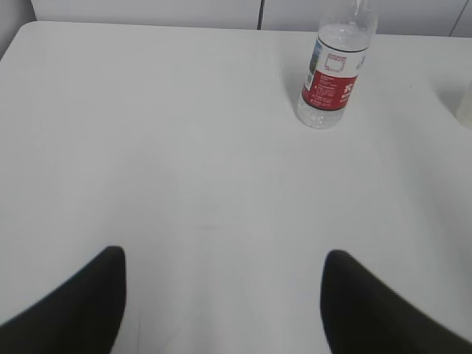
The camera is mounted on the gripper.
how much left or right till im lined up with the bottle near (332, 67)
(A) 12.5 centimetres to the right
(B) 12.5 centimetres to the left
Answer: (A) 12.5 centimetres to the right
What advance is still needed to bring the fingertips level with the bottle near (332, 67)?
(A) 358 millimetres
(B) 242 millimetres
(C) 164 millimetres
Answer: (A) 358 millimetres
